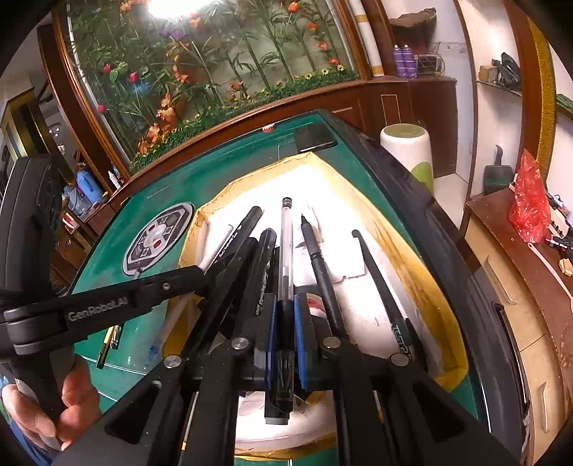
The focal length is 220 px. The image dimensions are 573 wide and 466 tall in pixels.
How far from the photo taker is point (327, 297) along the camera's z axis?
0.454 ft

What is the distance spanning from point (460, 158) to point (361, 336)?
66.35 inches

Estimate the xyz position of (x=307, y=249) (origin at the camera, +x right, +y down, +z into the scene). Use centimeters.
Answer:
(1.8, 0.6, 18.1)

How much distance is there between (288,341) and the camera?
4.15 inches

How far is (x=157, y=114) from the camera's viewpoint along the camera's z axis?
109.9 centimetres

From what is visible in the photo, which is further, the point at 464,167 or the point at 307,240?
the point at 464,167

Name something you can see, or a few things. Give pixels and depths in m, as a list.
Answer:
- black grip [285, 326]: 0.112 m

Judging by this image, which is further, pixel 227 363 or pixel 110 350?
pixel 110 350

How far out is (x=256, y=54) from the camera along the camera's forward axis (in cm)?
96.2

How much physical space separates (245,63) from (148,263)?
1.304 m

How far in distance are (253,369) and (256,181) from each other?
0.259 metres

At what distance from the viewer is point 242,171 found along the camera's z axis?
436 millimetres

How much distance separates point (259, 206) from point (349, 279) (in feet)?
0.529

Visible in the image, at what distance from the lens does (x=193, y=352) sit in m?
0.125

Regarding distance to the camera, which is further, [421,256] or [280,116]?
[280,116]

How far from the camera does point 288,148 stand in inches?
17.41

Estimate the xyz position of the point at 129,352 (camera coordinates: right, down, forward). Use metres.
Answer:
(-0.194, 0.139, 0.199)

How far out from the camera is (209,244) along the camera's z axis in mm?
273
